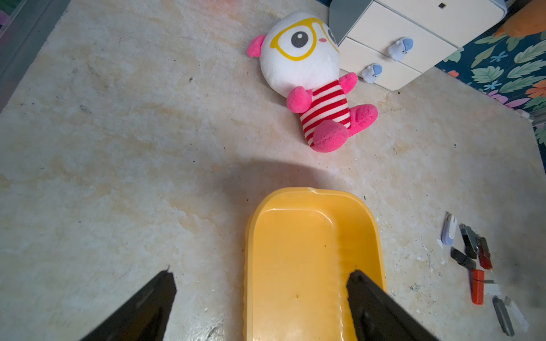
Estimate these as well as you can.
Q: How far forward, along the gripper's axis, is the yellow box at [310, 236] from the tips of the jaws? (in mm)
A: roughly 138 mm
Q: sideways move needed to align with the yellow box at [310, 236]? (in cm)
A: 6.3 cm right
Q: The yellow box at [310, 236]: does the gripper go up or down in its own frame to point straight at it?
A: down
